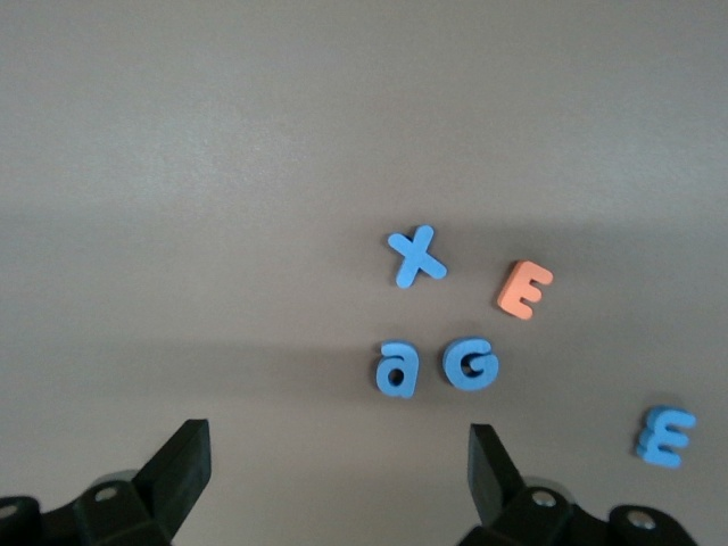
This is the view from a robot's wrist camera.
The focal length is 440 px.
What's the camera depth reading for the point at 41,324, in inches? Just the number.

10.5

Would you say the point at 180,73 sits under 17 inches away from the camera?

Yep

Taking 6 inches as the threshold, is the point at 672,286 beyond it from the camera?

Yep

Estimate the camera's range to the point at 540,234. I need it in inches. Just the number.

10.2

